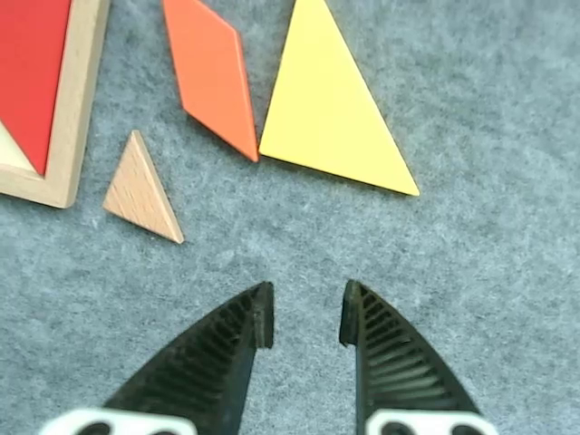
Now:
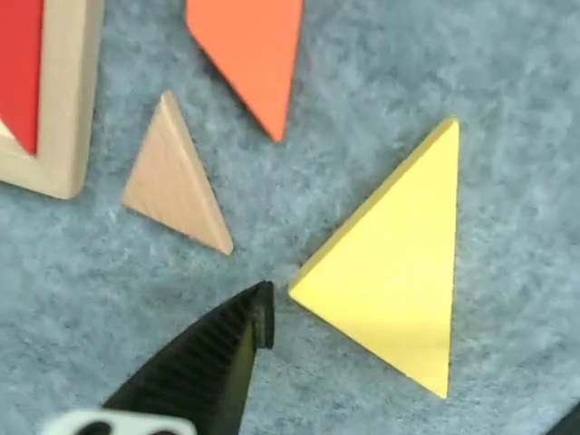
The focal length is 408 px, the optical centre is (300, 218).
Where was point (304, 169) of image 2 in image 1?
[231, 178]
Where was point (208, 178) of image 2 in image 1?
[165, 189]
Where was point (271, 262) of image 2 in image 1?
[213, 251]
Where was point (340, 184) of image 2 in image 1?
[255, 187]
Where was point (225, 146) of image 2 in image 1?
[176, 167]
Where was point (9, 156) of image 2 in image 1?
[25, 178]
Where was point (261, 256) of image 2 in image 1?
[205, 248]
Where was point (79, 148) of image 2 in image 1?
[75, 170]
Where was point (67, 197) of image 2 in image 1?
[63, 206]
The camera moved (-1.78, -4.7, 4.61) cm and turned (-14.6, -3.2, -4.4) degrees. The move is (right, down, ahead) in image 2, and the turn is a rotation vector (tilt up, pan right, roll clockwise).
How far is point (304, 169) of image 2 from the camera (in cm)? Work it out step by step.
Match in image 1: (231, 178)
Lens distortion: small
Without the rotation = (231, 178) rotated by (14.6, 3.2, 4.4) degrees = (258, 64)
Shift in y = 64 - 169 = -105 px
Pixels from centre = 64 - 218 = -154 px
Depth = (focal length × move down - pixels from centre × move ahead) / shift = (408 × (-4.7) - (-154) × 4.61) / (-105) = (-1917.6 - (-709.94)) / (-105) = -1207.66 / (-105) = 11.5 cm
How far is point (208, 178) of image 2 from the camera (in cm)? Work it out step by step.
Match in image 1: (165, 189)
Lens distortion: small
Without the rotation = (165, 189) rotated by (14.6, 3.2, 4.4) degrees = (190, 72)
Shift in y = 72 - 178 = -106 px
Pixels from centre = 72 - 218 = -146 px
Depth = (focal length × move down - pixels from centre × move ahead) / shift = (408 × (-4.7) - (-146) × 4.61) / (-106) = (-1917.6 - (-673.06)) / (-106) = -1244.54 / (-106) = 11.7 cm
